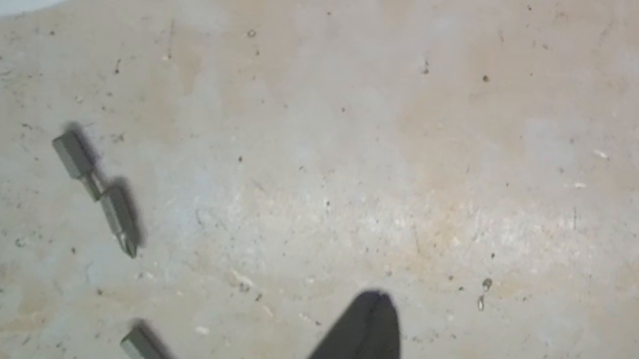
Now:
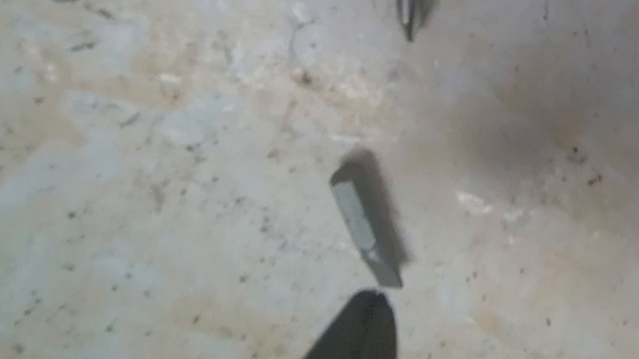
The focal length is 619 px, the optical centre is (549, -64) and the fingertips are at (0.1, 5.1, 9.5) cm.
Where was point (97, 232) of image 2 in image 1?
out of view
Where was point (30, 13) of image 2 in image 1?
out of view
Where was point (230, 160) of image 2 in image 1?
[78, 345]
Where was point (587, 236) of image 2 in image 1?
[267, 329]
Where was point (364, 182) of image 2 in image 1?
[142, 336]
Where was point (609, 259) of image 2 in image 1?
[284, 338]
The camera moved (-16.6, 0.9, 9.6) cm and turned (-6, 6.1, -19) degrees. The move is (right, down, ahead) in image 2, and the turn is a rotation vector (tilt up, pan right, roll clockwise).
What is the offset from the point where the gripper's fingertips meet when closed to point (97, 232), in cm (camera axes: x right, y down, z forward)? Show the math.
Match in image 1: out of view, so can't triangulate
Depth by eye ~ 12.1 cm
Right of the camera ~ -8.8 cm
Down from the camera ~ 5.4 cm
From the fingertips = (right, down, depth) - fingertips = (-8.8, 5.4, 12.1) - (0.1, 5.1, 9.5) = (-8.9, 0.3, 2.6) cm
Is that point where the fingertips would close? no
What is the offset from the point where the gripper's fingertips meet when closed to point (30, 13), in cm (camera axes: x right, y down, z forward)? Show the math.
Match in image 1: out of view, so can't triangulate
Depth by eye ~ 11.2 cm
Right of the camera = (x - centre x) * depth / focal length = (30 - 549) * 11.2 / 619 = -9.4 cm
Down from the camera = (y - centre y) * depth / focal length = (13 - (-64)) * 11.2 / 619 = 1.4 cm
From the fingertips = (right, down, depth) - fingertips = (-9.4, 1.4, 11.2) - (0.1, 5.1, 9.5) = (-9.5, -3.7, 1.7) cm
Is that point where the fingertips would close? no
